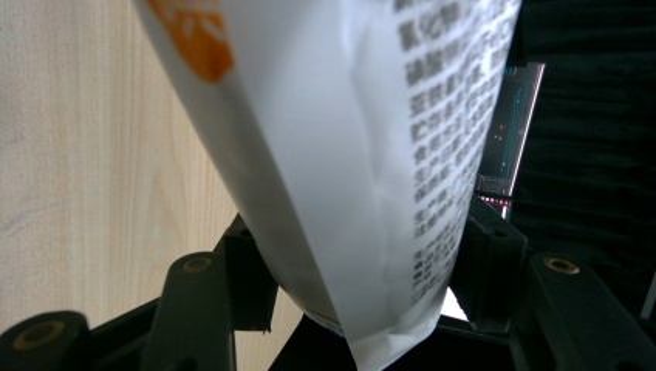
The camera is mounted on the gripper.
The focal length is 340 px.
### Could you tell me how far apart the surface at x=607, y=45 and the pouch at pixel x=348, y=155 really are?
Around 165 cm, point to point.

### Tell me how far it is between the surface at x=475, y=226 and the surface at x=59, y=206.
My estimate is 17 cm.

### Give me the depth of the pouch at pixel x=348, y=155.
5 cm, roughly.

